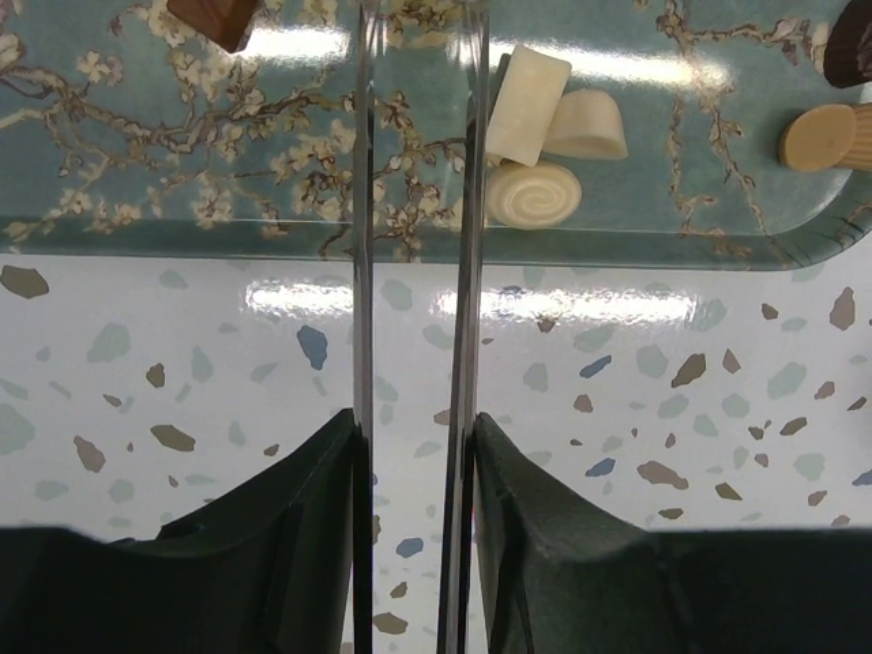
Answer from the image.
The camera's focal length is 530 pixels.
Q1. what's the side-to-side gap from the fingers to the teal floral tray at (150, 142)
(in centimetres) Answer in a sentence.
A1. Seen from the wrist camera, the teal floral tray at (150, 142) is offset from the fingertips by 10.2 centimetres to the left.

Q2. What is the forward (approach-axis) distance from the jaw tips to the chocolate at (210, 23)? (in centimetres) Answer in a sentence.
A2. The approach depth from the fingertips to the chocolate at (210, 23) is about 11.0 centimetres.

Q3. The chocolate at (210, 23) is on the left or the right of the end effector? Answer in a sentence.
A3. To center on the chocolate at (210, 23), the arm must translate left.

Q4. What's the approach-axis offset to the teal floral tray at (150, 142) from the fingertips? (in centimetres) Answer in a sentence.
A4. Along where the gripper points, the separation between its tips and the teal floral tray at (150, 142) is 10.6 centimetres.

